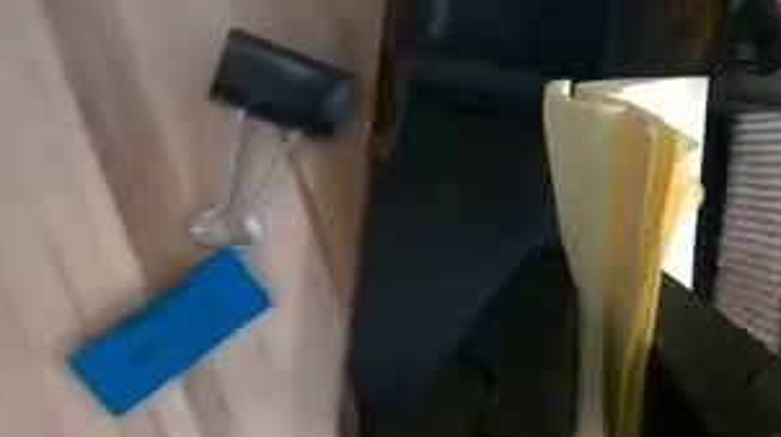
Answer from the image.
From the camera's view, relative to the black binder clip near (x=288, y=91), the small blue eraser is on the left.
Looking at the image, the small blue eraser is positioned relative to the black binder clip in this vertical direction: down.
